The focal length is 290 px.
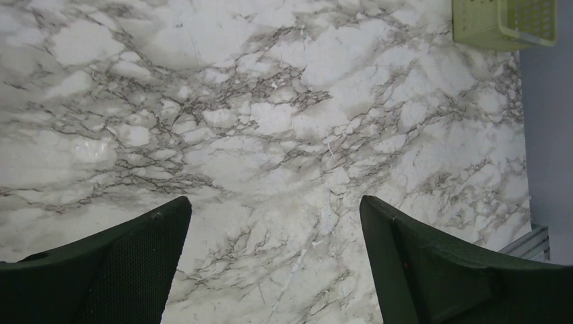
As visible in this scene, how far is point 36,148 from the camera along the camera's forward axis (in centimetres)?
26.4

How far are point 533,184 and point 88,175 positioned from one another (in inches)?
36.34

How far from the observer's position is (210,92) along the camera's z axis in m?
0.338

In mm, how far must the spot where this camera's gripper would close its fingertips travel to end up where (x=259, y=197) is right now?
224

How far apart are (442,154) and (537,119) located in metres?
0.350

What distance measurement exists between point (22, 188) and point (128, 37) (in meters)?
0.173

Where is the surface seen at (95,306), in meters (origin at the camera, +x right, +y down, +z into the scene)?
(-0.050, 0.037, 0.075)

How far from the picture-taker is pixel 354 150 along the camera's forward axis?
442 mm

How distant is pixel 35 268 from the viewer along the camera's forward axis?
0.058 metres

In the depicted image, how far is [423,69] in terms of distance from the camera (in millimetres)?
512

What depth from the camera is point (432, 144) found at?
1.738 ft

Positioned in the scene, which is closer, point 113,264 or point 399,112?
point 113,264

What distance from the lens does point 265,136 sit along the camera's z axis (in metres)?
0.372

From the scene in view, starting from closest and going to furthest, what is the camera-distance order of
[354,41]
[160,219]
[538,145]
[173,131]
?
[160,219]
[173,131]
[354,41]
[538,145]

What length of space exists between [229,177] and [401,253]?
10.87 inches

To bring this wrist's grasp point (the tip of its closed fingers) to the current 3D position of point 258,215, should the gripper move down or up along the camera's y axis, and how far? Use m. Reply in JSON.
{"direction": "down", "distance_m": 0.045}

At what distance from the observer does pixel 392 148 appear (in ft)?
1.574

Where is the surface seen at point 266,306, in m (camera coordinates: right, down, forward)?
(-0.029, 0.183, 0.379)

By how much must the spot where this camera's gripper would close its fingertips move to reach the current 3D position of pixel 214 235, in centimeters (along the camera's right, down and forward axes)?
(-8.1, 6.4, 19.5)

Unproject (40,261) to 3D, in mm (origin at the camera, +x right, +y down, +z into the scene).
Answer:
(-60, 23, 70)

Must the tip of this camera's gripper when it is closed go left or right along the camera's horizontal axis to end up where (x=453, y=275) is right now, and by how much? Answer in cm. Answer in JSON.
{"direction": "right", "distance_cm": 4.6}

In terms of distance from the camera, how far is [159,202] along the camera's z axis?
1.033 ft

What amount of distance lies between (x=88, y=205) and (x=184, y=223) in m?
0.207

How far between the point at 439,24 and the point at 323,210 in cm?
40.9

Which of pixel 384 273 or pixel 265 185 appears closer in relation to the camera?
pixel 384 273

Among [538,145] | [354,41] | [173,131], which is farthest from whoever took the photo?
[538,145]

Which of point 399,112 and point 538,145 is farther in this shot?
point 538,145
